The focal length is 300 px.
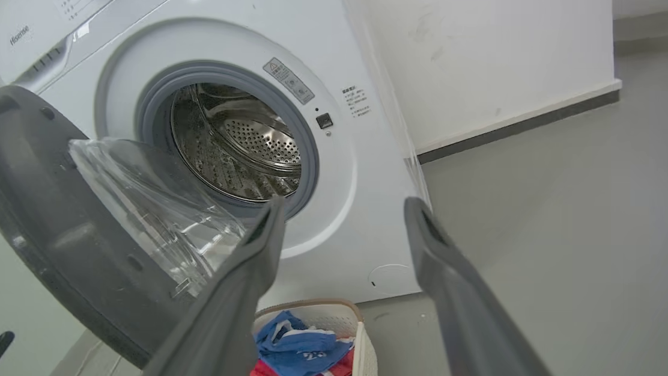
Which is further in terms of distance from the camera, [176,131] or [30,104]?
[176,131]

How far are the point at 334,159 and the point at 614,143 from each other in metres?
0.83

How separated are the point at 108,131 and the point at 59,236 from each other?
0.42m

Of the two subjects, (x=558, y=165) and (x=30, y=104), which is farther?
(x=558, y=165)

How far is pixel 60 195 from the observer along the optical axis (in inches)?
8.73

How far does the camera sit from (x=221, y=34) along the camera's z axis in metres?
0.41

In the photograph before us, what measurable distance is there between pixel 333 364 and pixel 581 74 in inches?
42.71

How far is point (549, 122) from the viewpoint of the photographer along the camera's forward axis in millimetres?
978

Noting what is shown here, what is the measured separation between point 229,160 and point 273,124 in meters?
0.18

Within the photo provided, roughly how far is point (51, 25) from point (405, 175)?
0.59 m

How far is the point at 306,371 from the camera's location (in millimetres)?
519

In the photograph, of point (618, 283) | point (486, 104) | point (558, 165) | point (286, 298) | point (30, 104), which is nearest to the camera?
point (30, 104)

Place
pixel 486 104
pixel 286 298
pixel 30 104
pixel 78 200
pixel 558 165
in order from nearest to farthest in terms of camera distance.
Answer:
pixel 78 200 → pixel 30 104 → pixel 286 298 → pixel 558 165 → pixel 486 104

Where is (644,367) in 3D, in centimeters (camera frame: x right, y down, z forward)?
(47.5, 27.5, 41.6)

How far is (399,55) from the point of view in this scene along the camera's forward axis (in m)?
0.92

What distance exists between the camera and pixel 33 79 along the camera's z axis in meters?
0.48

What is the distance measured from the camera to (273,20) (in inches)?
15.09

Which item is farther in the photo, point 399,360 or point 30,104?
point 399,360

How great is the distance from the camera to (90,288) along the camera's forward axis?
0.20 m

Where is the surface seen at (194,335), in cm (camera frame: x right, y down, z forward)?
(-3.0, 3.2, 6.4)

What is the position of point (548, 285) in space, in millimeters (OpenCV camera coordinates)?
(433, 197, 583)

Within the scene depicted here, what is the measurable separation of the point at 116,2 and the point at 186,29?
0.322 feet

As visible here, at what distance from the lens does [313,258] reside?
25.00 inches
